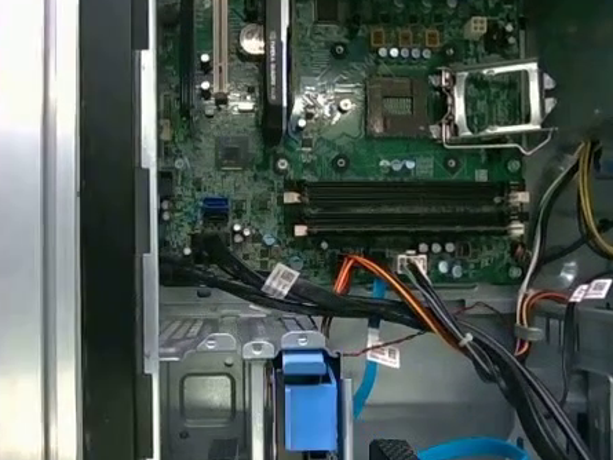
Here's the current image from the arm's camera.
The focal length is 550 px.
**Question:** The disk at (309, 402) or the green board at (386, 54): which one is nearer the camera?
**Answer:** The disk is closer.

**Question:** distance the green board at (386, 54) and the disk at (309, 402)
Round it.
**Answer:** 10 inches or so.

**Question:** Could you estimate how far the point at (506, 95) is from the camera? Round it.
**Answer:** Close to 15 inches.

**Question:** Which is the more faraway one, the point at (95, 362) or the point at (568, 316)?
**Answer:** The point at (568, 316) is the more distant one.

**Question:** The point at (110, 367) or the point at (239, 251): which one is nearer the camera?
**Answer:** The point at (110, 367), it seems.

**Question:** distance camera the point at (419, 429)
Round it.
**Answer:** Depth: 15 inches.

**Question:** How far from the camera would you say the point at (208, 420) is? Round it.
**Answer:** Depth: 14 inches.

